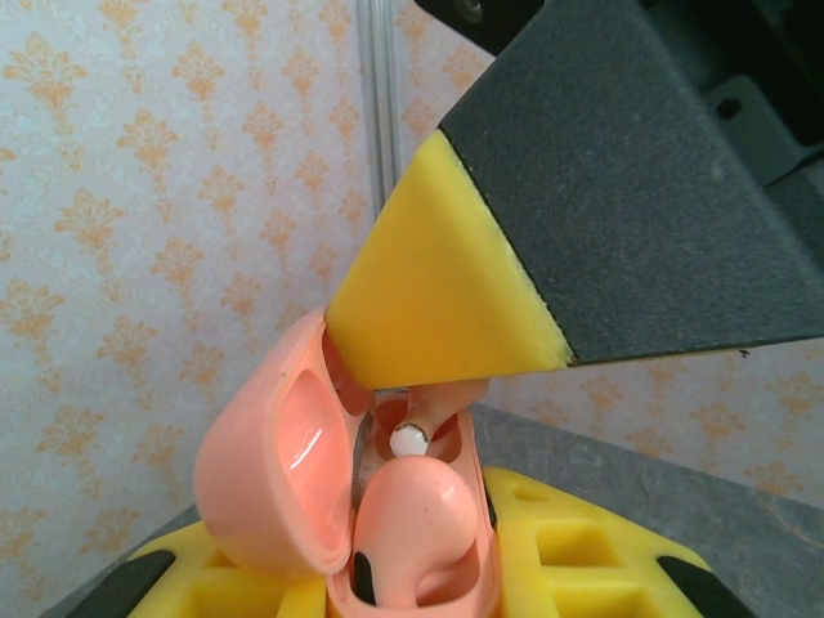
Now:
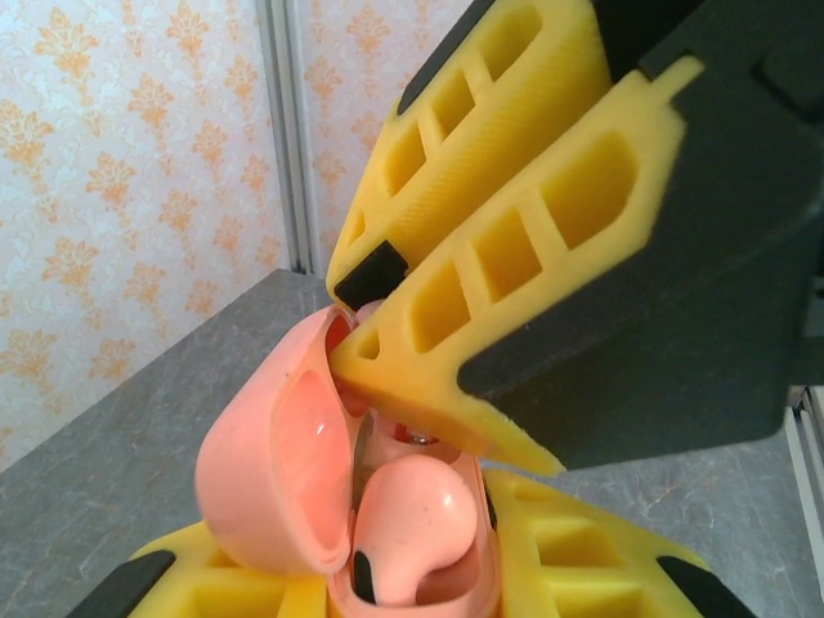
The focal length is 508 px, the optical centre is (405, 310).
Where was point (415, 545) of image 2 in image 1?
moved
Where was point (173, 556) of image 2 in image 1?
on the gripper
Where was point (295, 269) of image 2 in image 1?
hidden
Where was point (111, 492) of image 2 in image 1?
hidden
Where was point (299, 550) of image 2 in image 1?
moved
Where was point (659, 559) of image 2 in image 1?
on the gripper
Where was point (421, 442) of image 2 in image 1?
moved
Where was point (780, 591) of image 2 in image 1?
out of view
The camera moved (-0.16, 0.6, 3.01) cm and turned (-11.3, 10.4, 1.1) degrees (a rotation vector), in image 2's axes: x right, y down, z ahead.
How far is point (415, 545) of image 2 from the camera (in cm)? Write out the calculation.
Same point in image 1: it moved, so can't triangulate
Depth ≈ 6.5 cm
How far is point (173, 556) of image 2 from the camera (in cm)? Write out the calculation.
Same point in image 1: it moves with the camera, so can't triangulate
Depth ≈ 6.7 cm
